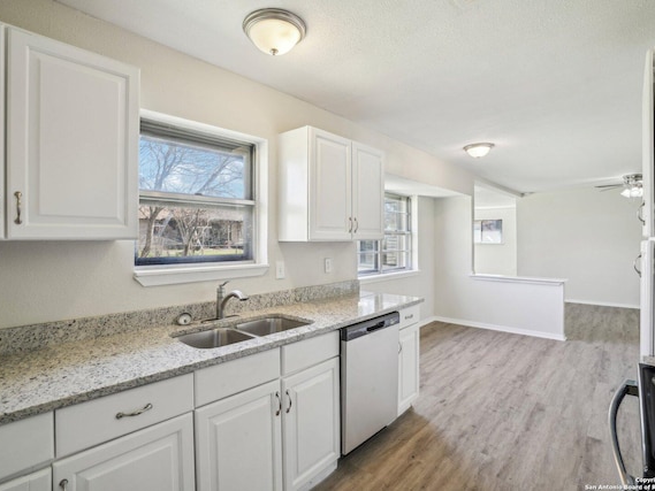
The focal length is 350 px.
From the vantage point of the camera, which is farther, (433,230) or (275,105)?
(433,230)

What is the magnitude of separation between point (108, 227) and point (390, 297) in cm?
207

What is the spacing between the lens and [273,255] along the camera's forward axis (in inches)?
97.8

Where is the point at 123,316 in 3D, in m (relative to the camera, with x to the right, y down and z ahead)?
(-1.05, 0.37, 1.74)

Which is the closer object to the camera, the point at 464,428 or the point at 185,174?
the point at 185,174

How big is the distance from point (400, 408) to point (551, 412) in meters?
1.28

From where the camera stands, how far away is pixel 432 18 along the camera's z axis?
1728 millimetres

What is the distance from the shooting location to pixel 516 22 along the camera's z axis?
1.76 metres

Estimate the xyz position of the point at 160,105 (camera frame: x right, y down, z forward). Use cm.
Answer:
(-93, -78, 188)

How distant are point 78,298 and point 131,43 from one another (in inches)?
52.8

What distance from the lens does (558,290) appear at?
4.73m

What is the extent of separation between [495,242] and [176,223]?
879 centimetres

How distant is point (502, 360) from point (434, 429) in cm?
190

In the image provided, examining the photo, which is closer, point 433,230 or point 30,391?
point 30,391

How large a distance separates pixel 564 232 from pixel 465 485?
24.1 feet

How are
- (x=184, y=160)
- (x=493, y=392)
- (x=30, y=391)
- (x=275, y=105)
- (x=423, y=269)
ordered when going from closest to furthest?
(x=30, y=391) → (x=184, y=160) → (x=275, y=105) → (x=493, y=392) → (x=423, y=269)

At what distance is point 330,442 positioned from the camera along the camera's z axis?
6.53 ft

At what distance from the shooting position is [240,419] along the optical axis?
1.52 m

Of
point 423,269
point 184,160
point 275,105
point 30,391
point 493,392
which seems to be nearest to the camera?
point 30,391

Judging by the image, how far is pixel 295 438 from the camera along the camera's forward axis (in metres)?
1.76

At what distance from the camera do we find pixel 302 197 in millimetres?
2347

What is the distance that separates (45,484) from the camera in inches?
40.0

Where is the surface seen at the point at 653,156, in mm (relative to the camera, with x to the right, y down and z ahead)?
(1356, -370, 1492)
